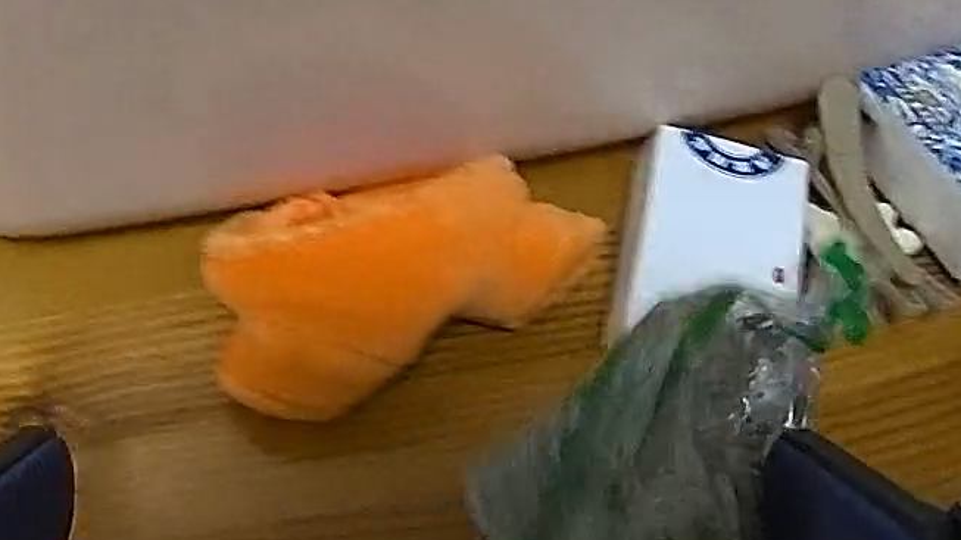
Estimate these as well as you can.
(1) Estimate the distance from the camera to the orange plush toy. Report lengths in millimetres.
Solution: Roughly 165 millimeters from the viewpoint.
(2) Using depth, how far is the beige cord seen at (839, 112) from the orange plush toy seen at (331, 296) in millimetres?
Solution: 110 millimeters or so.
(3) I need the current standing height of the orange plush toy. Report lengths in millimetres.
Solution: Its top is 26 millimeters up.
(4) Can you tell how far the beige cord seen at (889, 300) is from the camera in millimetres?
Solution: It's about 193 millimeters away.
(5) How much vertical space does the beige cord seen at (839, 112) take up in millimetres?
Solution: I'd say 19 millimeters.
